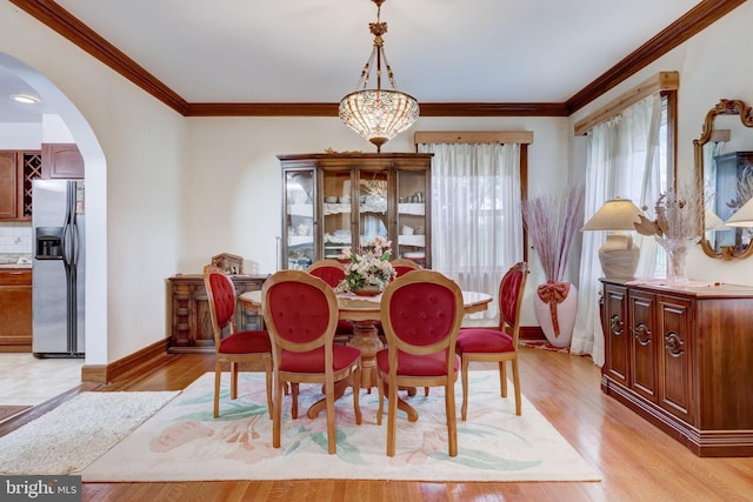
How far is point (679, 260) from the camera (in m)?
2.541
